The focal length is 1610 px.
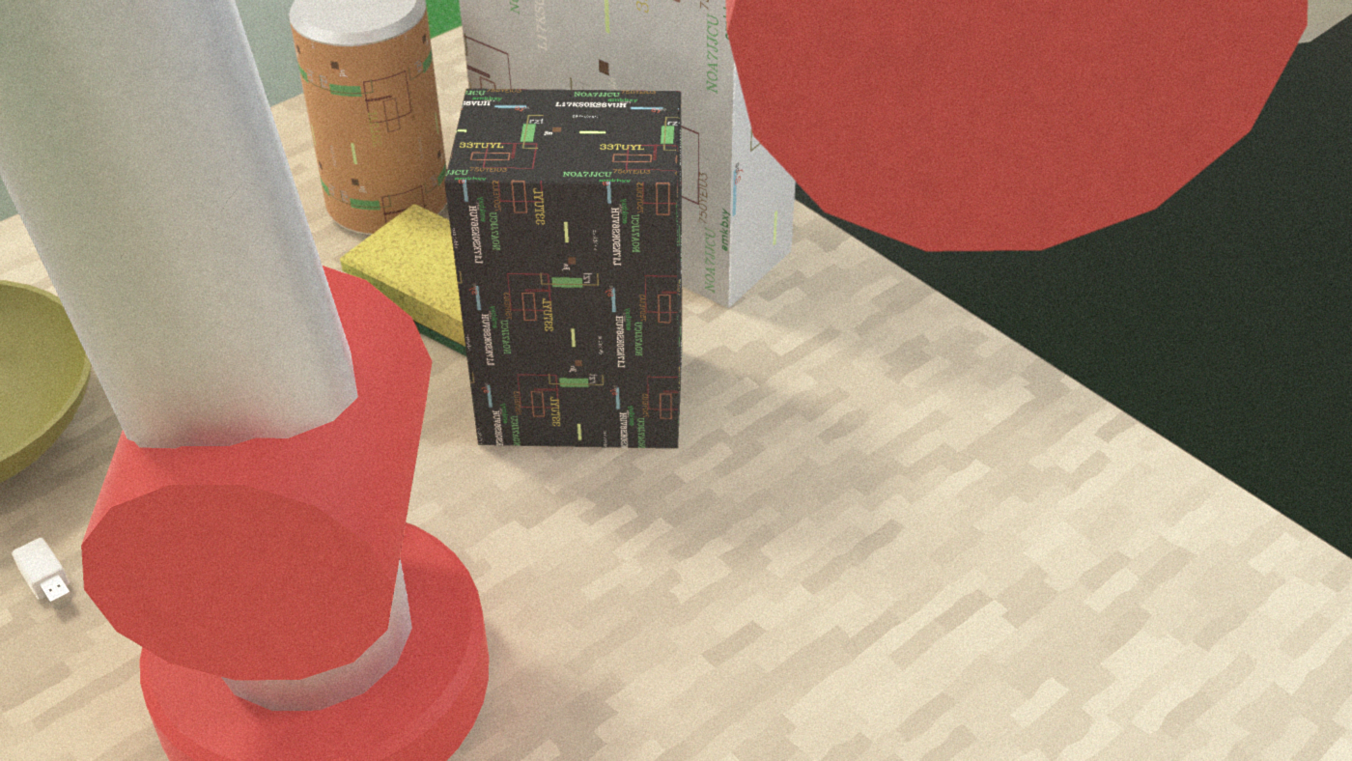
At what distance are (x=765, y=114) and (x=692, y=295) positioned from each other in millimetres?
521

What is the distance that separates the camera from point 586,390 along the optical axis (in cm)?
70.6

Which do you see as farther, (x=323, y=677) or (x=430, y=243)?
(x=430, y=243)

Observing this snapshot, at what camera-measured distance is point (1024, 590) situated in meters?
0.669

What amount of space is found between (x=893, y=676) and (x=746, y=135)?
258 mm

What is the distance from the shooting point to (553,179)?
0.630 metres

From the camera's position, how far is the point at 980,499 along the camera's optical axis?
70.6cm

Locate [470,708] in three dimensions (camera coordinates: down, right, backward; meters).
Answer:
(0.124, -0.078, -0.609)

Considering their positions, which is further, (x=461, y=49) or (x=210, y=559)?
(x=461, y=49)

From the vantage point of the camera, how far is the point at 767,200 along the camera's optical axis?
2.577 feet

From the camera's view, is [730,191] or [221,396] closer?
[221,396]

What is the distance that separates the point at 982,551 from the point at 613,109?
24.3cm

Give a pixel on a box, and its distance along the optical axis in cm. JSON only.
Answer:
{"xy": [570, 265], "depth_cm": 65.7}

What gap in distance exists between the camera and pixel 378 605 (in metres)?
0.518

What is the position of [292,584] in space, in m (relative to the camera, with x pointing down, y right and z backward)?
(0.065, -0.122, -0.511)

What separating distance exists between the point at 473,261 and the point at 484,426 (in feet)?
0.312

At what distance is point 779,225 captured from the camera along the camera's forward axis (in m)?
0.809

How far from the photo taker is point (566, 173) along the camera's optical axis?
633 millimetres
